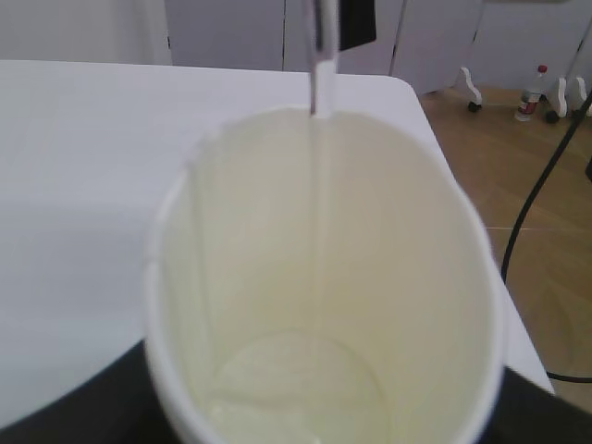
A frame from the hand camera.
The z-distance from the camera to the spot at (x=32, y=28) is 820 mm.
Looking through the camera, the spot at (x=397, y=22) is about 1516 mm away.
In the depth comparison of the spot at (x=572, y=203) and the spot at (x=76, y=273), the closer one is the spot at (x=76, y=273).
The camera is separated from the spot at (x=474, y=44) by 1709 mm.
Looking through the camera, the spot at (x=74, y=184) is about 331 mm away.
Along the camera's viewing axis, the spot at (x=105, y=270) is 271 mm out.
